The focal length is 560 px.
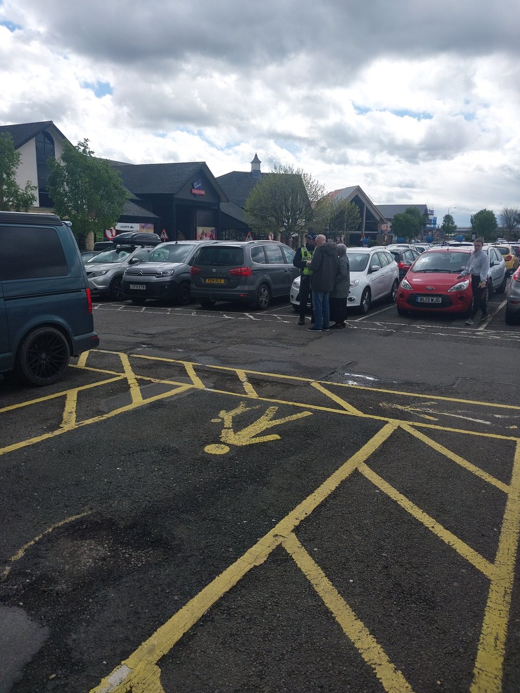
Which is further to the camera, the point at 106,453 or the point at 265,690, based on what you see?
the point at 106,453

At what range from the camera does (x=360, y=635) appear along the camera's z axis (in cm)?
276

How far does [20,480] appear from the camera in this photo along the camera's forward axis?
4.41m

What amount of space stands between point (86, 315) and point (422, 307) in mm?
8500

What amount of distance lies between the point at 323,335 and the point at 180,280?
5.86m

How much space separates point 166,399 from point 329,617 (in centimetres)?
411

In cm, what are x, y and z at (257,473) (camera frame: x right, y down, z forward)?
(-2, 105, 460)

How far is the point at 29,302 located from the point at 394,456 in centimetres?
459

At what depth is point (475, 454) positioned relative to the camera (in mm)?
5158

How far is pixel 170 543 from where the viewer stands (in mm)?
3562

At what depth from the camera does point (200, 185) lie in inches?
1730

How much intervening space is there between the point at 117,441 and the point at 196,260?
9826mm

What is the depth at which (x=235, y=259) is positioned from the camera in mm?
14221

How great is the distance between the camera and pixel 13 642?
2.67 meters

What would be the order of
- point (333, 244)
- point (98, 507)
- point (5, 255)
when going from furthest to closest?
point (333, 244) > point (5, 255) > point (98, 507)

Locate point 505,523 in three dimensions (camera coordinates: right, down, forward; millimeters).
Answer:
(1735, 1250, 3922)

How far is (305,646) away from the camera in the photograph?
267cm

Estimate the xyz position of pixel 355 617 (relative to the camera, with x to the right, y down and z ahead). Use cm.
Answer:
(49, 141, 289)

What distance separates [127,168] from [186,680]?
47.7m

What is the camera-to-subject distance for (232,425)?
18.9 ft

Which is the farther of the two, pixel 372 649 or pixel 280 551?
pixel 280 551

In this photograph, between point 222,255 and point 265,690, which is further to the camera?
point 222,255

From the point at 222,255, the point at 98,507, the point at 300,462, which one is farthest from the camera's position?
the point at 222,255
